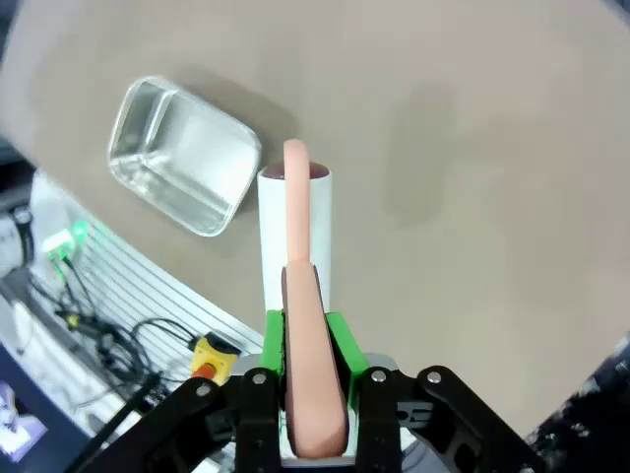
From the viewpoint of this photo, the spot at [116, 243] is 67.2 cm away.
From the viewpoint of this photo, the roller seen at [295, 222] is 17.2 cm away.
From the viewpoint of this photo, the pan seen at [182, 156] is 41.0 cm away.
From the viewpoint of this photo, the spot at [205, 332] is 68.1 cm away.
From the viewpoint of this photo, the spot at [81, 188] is 47.6 cm away.
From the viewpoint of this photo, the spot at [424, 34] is 30.3 cm away.
